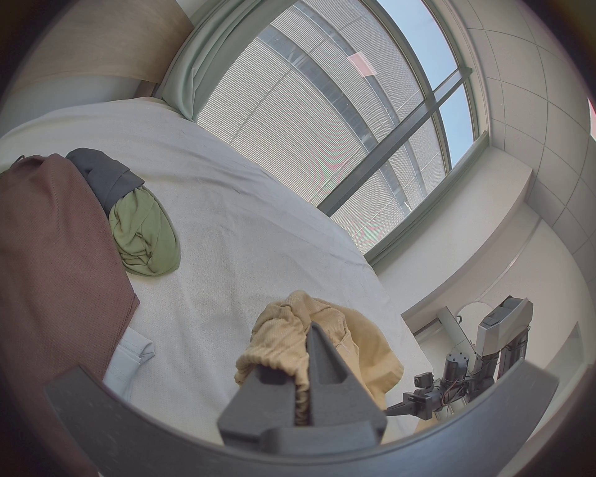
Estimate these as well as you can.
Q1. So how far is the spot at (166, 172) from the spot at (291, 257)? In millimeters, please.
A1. 396 mm

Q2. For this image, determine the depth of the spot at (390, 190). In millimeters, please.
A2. 1541 mm

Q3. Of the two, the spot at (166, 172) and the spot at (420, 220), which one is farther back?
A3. the spot at (420, 220)

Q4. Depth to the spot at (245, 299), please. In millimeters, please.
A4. 257 mm

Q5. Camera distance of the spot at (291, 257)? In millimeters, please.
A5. 463 mm

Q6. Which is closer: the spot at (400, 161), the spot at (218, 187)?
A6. the spot at (218, 187)

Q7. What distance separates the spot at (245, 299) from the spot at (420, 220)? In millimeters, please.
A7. 2187 mm

